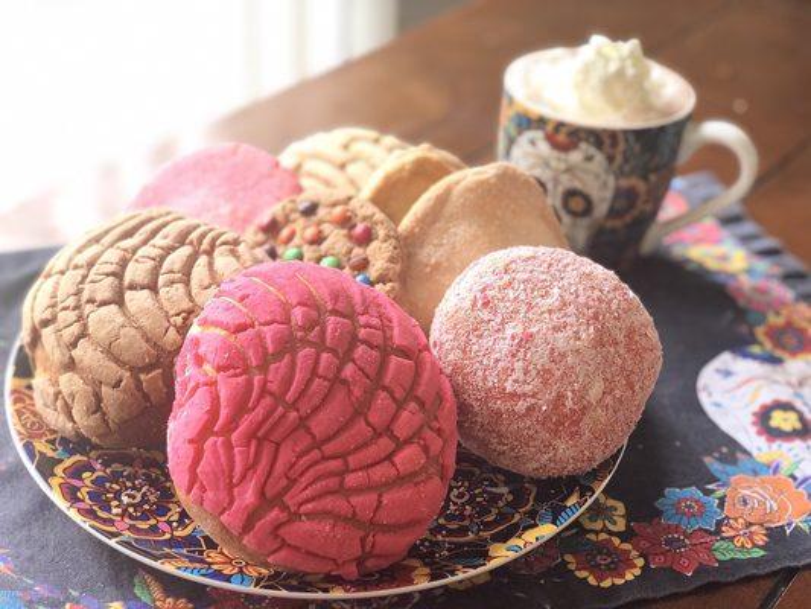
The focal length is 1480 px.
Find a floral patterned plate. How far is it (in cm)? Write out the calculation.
Location: (194, 556)
Endpoints: (34, 478), (568, 524)
Apparent size = sqrt((568 - 34)^2 + (524 - 478)^2) = 536 px
Actual size ≈ 21.2 cm
Distance = focal length * actual size / apparent size = 1480 * 21.2 / 536 = 58.5 cm
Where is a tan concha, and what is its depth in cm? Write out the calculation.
Location: (124, 322)
Endpoints: (57, 428), (187, 218)
Apparent size = sqrt((187 - 57)^2 + (428 - 218)^2) = 247 px
Actual size ≈ 10.2 cm
Distance = focal length * actual size / apparent size = 1480 * 10.2 / 247 = 61.1 cm
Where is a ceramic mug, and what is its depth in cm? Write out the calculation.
Location: (616, 169)
Endpoints: (498, 151), (747, 191)
Apparent size = sqrt((747 - 498)^2 + (191 - 151)^2) = 252 px
Actual size ≈ 13.2 cm
Distance = focal length * actual size / apparent size = 1480 * 13.2 / 252 = 77.5 cm
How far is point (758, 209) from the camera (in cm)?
87.6
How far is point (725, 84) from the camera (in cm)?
102.2
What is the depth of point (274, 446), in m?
0.549
